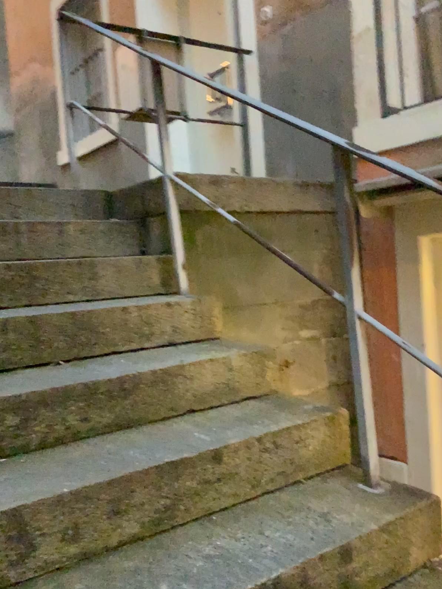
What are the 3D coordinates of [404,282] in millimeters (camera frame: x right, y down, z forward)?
(888, -58, 2835)

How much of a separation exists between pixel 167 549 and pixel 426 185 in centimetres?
172

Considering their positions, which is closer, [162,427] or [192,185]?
[162,427]

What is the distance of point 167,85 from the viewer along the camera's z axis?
3.95m

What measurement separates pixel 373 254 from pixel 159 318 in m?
1.32

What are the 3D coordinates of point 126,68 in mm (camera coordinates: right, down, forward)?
(-556, -1325, 3466)

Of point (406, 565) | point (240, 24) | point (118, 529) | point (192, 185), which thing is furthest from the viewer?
point (240, 24)

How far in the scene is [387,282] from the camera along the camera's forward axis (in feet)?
9.55

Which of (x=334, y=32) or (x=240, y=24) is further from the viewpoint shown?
(x=240, y=24)

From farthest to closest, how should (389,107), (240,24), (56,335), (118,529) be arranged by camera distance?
(240,24) > (389,107) > (56,335) > (118,529)

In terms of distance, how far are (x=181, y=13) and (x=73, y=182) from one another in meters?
2.43

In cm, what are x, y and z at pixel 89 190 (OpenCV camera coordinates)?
(-65, -51, 292)

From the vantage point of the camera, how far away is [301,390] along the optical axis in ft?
9.36

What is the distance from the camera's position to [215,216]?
2.55m

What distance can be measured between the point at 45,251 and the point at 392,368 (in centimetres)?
172

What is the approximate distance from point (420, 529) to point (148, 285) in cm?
138

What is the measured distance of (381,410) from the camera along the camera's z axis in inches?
116

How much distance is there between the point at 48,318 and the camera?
1885 millimetres

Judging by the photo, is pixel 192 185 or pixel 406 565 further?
pixel 192 185

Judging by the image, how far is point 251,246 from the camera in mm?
2696

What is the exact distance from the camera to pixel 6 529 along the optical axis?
3.92 feet

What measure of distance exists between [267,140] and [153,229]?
1.24 m

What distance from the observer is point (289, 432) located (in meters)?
1.65
